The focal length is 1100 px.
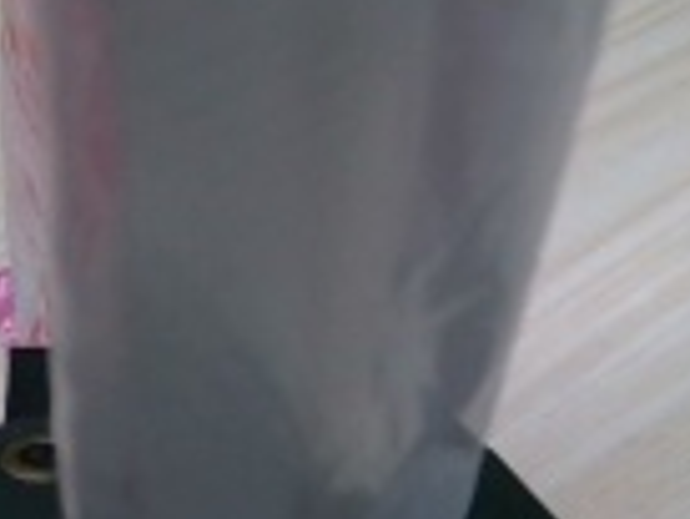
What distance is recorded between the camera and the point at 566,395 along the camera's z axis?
215mm

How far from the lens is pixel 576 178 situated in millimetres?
247

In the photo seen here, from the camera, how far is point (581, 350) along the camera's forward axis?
0.22m

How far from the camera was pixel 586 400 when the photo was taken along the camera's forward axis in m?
0.21

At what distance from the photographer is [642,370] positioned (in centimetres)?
21.8

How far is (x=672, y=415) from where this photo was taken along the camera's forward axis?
212mm

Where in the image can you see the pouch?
(314,68)

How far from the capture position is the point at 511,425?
0.694 feet
